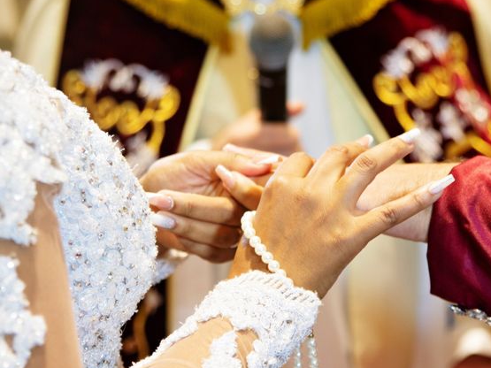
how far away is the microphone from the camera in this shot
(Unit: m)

1.42

